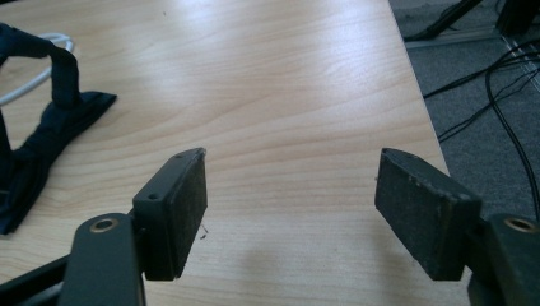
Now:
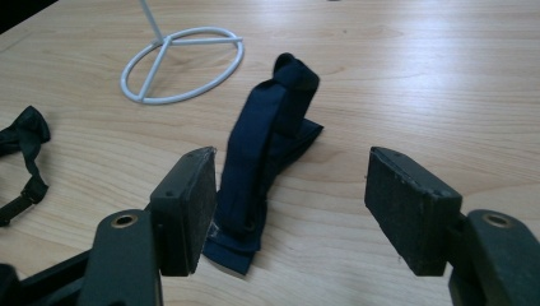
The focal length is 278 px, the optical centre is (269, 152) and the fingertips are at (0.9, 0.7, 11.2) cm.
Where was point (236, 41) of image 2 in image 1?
[65, 41]
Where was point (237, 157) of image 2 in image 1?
out of view
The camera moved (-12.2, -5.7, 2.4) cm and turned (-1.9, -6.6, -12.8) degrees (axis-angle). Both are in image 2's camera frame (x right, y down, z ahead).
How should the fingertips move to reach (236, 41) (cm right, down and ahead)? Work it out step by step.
In image 1: (65, 41)
Lens distortion: small
Without the rotation = (65, 41) rotated by (1.9, 6.6, 12.8) degrees = (136, 1)
Disparity in x = 136 - 236 = -100 px
Pixels from centre = 136 - 269 = -133 px
Depth = (focal length * move right - pixels from centre * move ahead) / disparity = (278 * (-12.2) - (-133) * 2.4) / (-100) = (-3391.6 - (-319.2)) / (-100) = -3072.4 / (-100) = 30.7 cm
Right of the camera: about -3.7 cm
Down from the camera: about -12.4 cm
From the fingertips = (right, down, depth) - fingertips = (-3.7, -12.4, 30.7) - (0.9, 0.7, 11.2) = (-4.6, -13.1, 19.5) cm
Would the fingertips close on that exact spot? no
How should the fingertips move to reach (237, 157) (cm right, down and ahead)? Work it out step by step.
In image 1: out of view, so can't triangulate
Estimated depth: about 13.6 cm
Right of the camera = (x - centre x) * depth / focal length = (237 - 269) * 13.6 / 278 = -1.6 cm
Down from the camera = (y - centre y) * depth / focal length = (157 - 152) * 13.6 / 278 = 0.2 cm
From the fingertips = (right, down, depth) - fingertips = (-1.6, 0.2, 13.6) - (0.9, 0.7, 11.2) = (-2.5, -0.5, 2.4) cm
Would the fingertips close on that exact spot? no
